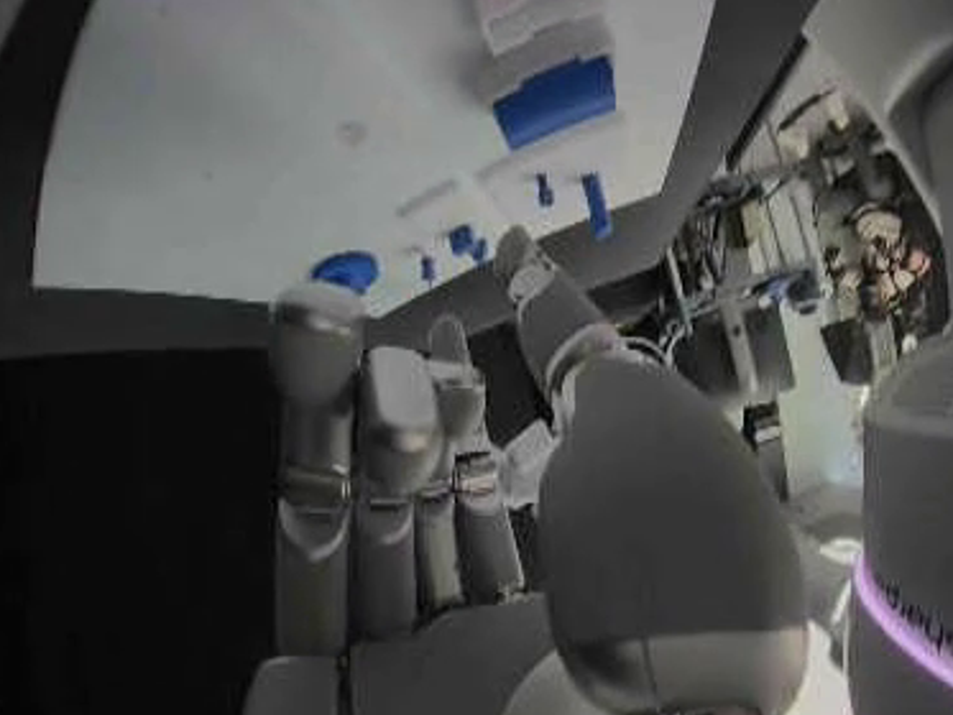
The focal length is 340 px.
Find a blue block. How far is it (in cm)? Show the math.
Location: (573, 93)
Opposite edges: (546, 73), (566, 125)
Size in the image = √((566 − 546)² + (125 − 73)²) = 56 px
Real size ≈ 2.6 cm
Distance = focal length × real size / size in the image = 340 × 2.6 / 56 = 15.8 cm
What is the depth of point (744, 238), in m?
1.247
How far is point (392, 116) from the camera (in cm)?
14.2
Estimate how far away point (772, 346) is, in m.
1.229
